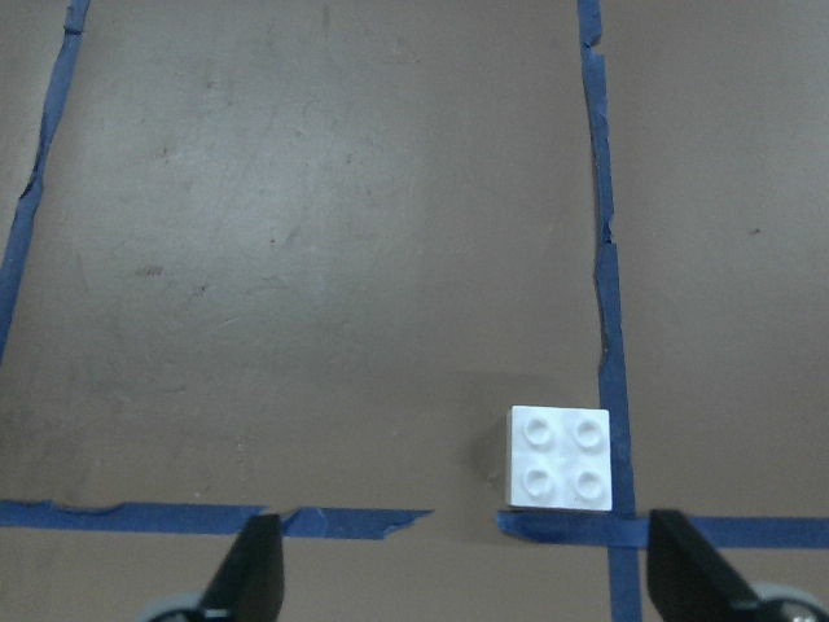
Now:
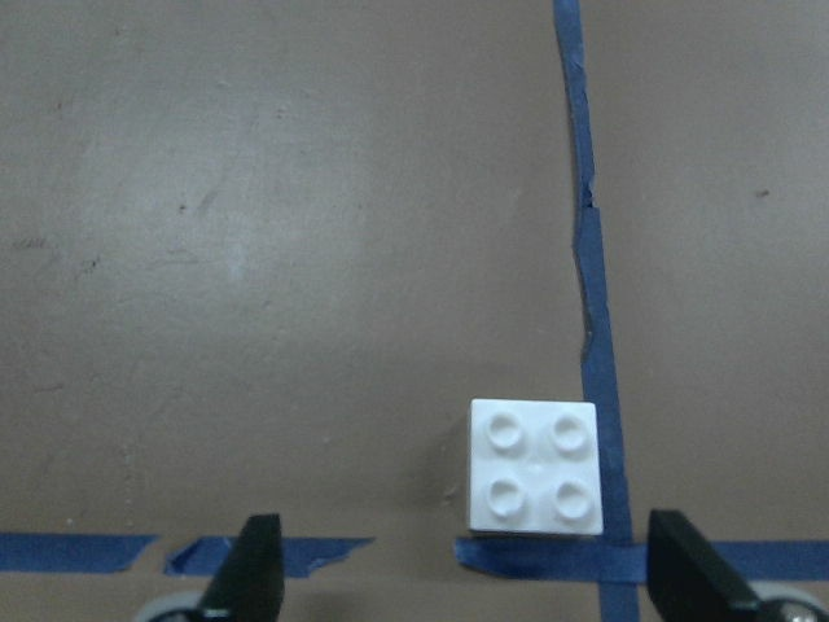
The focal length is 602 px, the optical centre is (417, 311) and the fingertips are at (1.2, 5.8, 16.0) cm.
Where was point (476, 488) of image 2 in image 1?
[515, 474]
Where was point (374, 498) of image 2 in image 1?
[433, 479]
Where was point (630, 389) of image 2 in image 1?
[637, 396]
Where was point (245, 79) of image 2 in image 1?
[319, 128]
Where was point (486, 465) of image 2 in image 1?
[523, 457]
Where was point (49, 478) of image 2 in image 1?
[180, 461]
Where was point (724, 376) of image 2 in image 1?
[715, 386]
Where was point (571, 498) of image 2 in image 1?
[589, 483]
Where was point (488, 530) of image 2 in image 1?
[525, 506]
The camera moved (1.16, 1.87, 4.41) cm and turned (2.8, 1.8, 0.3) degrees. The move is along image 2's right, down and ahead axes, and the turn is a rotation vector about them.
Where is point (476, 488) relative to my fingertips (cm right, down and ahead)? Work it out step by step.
Match in image 1: (515, 474)
Lens distortion: small
Corrected for the turn = (515, 474) rotated by (-2.8, -1.8, -0.3) degrees = (498, 505)
Shift in x = 498 - 476 = 22 px
Pixels from centre = 498 - 417 = 81 px
Depth = (focal length * move right - pixels from centre * move ahead) / shift = (602 * 1.16 - 81 * 4.41) / 22 = (698.32 - 357.21) / 22 = 341.11 / 22 = 15.5 cm
Right of the camera = (x - centre x) * depth / focal length = (476 - 417) * 15.5 / 602 = 1.5 cm
Down from the camera = (y - centre y) * depth / focal length = (488 - 311) * 15.5 / 602 = 4.6 cm
From the fingertips = (right, down, depth) - fingertips = (1.5, 4.6, 15.5) - (1.2, 5.8, 16.0) = (0.3, -1.2, -0.5) cm
Between the fingers? maybe
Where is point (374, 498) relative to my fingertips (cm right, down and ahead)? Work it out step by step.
Match in image 1: (433, 479)
Lens distortion: small
Corrected for the turn = (433, 479) rotated by (-2.8, -1.8, -0.3) degrees = (415, 511)
Shift in x = 415 - 374 = 41 px
Pixels from centre = 415 - 417 = -2 px
Depth = (focal length * move right - pixels from centre * move ahead) / shift = (602 * 1.16 - (-2) * 4.41) / 41 = (698.32 - (-8.82)) / 41 = 707.14 / 41 = 17.2 cm
Right of the camera = (x - centre x) * depth / focal length = (374 - 417) * 17.2 / 602 = -1.2 cm
Down from the camera = (y - centre y) * depth / focal length = (498 - 311) * 17.2 / 602 = 5.3 cm
From the fingertips = (right, down, depth) - fingertips = (-1.2, 5.3, 17.2) - (1.2, 5.8, 16.0) = (-2.4, -0.5, 1.2) cm
Between the fingers? maybe
